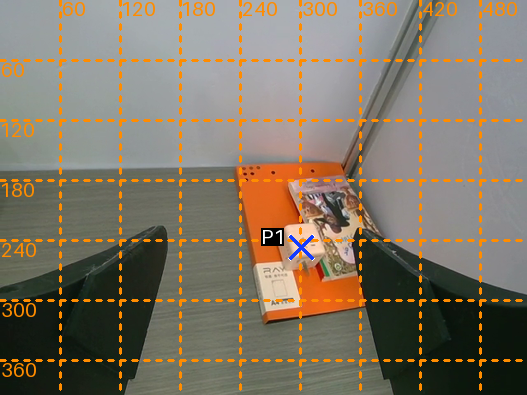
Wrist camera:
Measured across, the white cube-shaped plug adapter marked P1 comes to 7.0 cm.
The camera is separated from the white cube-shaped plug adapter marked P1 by 50.0 cm.
